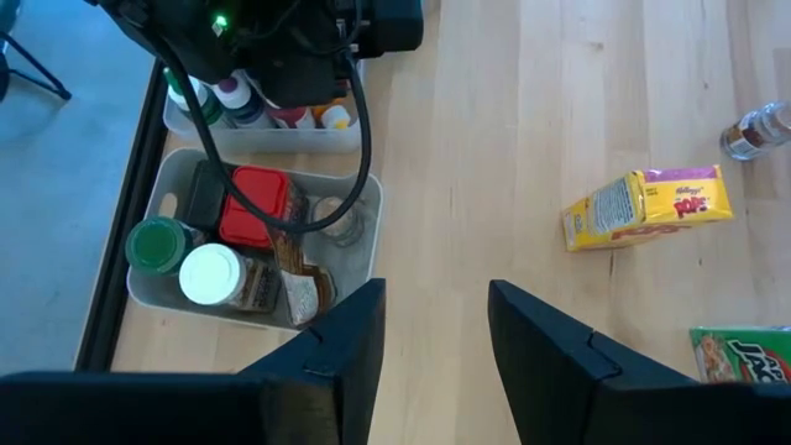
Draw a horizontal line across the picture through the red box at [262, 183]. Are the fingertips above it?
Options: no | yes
no
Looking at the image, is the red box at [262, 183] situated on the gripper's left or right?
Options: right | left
left
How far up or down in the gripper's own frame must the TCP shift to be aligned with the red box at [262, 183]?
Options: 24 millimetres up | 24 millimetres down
24 millimetres down
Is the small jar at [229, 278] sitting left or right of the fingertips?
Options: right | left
left
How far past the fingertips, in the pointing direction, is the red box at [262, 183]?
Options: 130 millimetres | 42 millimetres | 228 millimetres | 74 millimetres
228 millimetres
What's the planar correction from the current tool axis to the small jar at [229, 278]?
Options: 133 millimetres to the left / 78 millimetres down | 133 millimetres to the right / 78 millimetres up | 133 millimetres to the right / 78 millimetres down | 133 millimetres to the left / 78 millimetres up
133 millimetres to the left / 78 millimetres down
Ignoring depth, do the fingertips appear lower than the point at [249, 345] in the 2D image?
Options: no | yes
no
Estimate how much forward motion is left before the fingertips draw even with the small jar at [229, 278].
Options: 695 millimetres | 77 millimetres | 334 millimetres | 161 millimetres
161 millimetres
